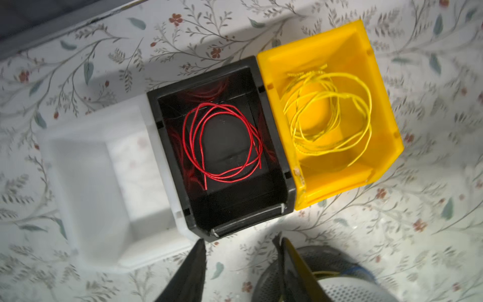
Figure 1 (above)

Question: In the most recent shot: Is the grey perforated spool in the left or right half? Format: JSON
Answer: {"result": "right"}

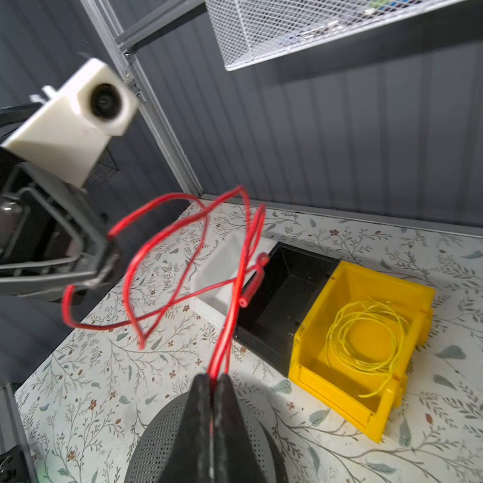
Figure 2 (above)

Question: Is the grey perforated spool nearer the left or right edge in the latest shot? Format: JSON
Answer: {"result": "left"}

